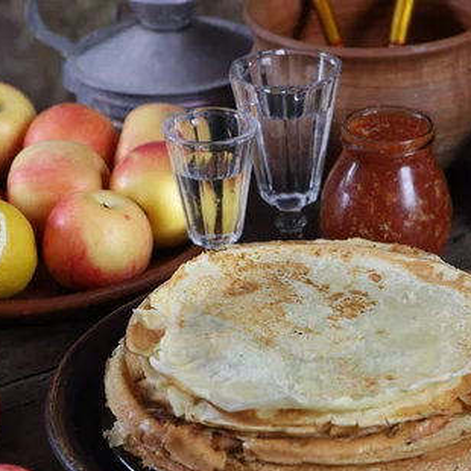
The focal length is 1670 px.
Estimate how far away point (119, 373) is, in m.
0.95
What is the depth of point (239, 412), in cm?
88.5
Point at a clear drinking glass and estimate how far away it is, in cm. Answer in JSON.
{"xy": [289, 125], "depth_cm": 111.3}
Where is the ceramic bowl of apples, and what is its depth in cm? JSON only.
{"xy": [38, 207], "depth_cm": 111.8}
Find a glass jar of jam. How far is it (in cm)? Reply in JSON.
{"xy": [388, 183], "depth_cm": 108.3}
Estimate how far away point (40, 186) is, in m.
1.11
